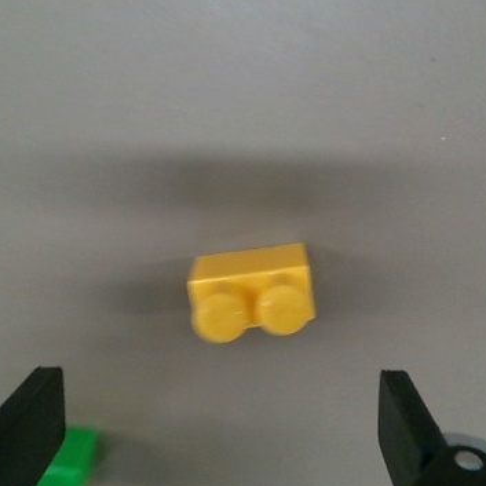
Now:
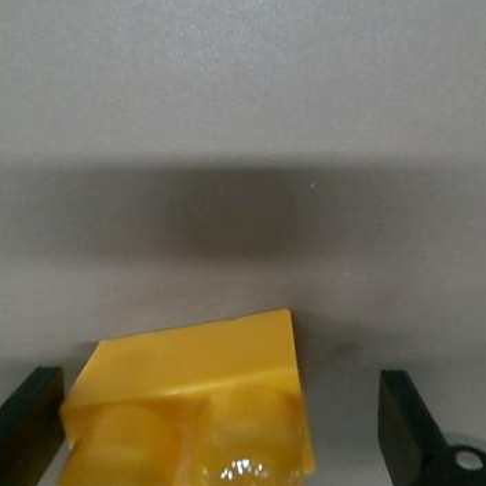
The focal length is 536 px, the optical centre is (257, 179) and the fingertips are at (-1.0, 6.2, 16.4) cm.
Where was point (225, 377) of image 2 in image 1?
[269, 270]
